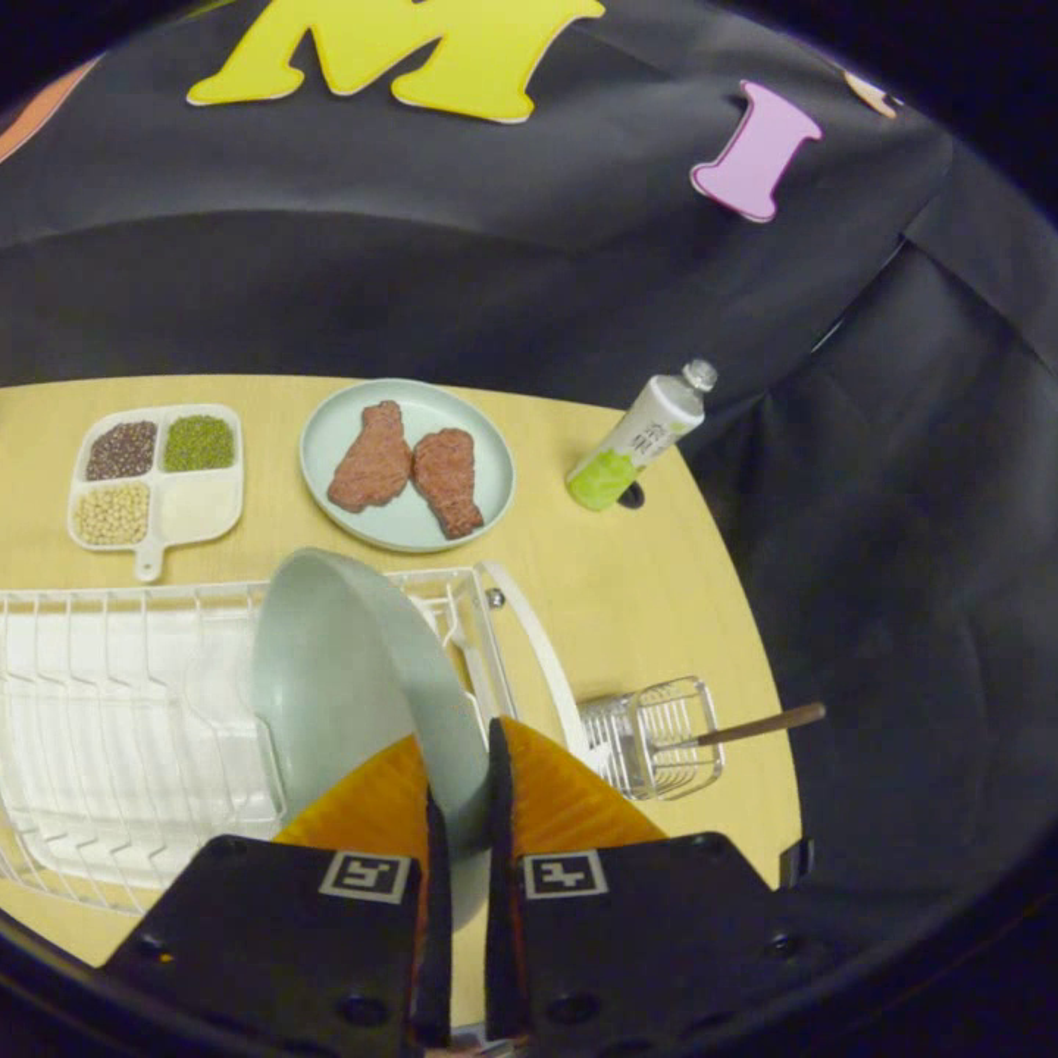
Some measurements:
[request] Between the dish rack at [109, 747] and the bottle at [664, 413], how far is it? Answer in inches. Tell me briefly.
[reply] roughly 21 inches
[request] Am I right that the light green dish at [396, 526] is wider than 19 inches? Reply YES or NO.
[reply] NO.
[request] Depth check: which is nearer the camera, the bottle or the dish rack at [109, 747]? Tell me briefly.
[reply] The dish rack sits closer.
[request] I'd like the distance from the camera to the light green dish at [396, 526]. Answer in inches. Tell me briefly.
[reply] 16 inches, roughly.
